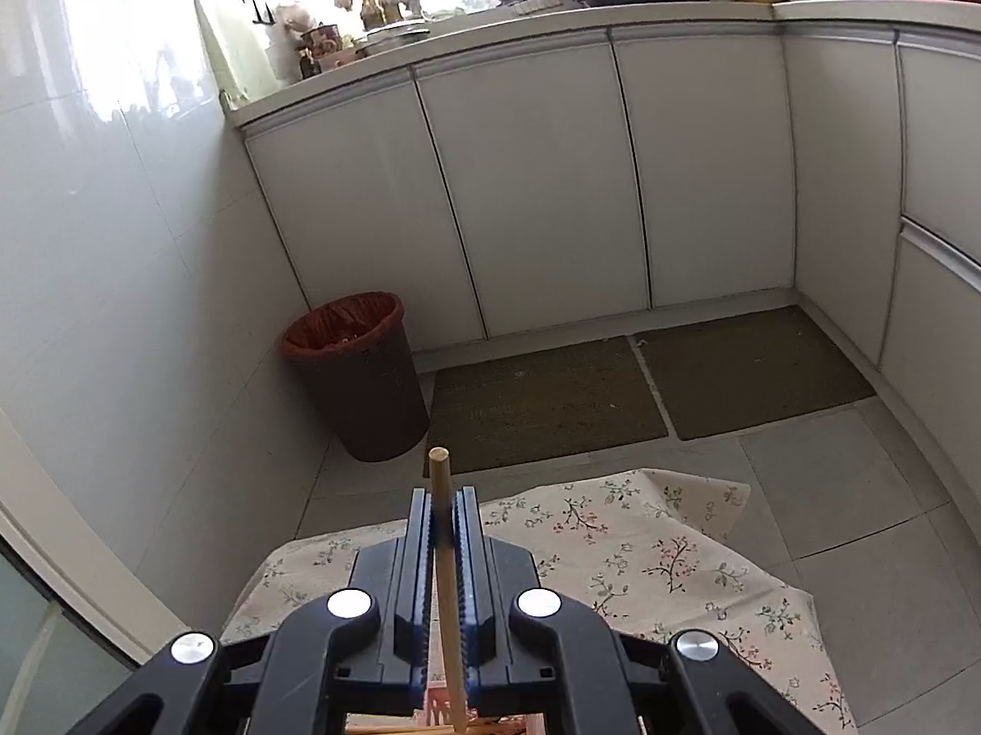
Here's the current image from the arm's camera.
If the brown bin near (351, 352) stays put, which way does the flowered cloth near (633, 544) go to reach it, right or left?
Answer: left
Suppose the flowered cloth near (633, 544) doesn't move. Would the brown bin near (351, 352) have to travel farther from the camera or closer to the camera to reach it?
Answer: closer
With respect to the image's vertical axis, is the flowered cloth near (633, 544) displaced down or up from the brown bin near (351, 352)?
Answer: down
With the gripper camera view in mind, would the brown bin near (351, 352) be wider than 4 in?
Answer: yes
